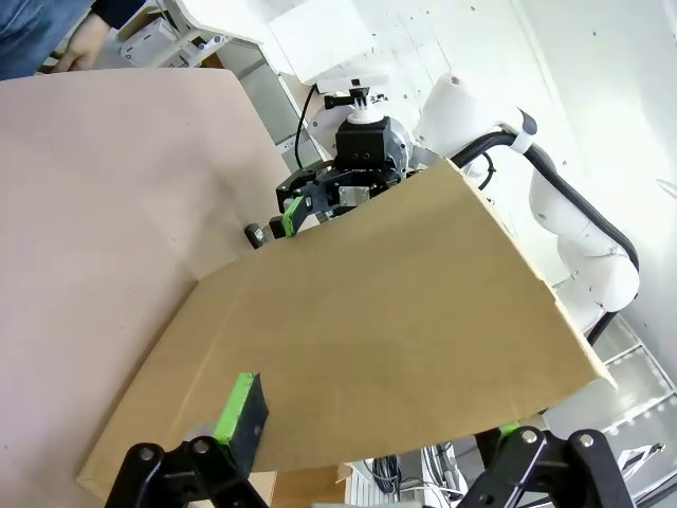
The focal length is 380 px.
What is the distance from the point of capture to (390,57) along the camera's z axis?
8.576 ft

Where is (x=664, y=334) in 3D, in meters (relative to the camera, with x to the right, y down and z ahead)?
(2.676, 0.618, 2.288)

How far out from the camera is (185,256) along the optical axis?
36.2 cm

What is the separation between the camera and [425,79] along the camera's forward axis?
2675 mm

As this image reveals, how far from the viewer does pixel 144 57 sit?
1723 mm

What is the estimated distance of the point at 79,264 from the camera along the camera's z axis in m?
0.237

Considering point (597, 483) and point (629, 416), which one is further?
point (629, 416)

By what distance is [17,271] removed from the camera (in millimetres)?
182

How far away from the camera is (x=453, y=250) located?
7.37 inches

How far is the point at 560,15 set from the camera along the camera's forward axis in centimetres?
192.4

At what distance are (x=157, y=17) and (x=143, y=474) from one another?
7.458 feet

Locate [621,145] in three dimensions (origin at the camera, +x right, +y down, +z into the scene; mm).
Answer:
(1973, -798, 2083)

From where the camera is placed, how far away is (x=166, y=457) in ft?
0.300

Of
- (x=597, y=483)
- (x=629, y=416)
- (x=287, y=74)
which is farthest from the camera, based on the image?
(x=629, y=416)

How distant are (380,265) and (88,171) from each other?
0.255 m

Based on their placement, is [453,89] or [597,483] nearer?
[597,483]

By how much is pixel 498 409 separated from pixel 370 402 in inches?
1.71

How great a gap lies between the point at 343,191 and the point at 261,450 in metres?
0.284

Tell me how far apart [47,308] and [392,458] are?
0.949 meters

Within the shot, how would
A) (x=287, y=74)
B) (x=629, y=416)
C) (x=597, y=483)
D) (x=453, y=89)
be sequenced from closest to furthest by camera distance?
(x=597, y=483), (x=453, y=89), (x=287, y=74), (x=629, y=416)

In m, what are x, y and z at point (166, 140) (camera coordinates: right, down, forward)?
(-0.201, -0.139, 0.401)

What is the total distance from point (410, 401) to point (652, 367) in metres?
3.291

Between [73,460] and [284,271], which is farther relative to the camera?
[284,271]
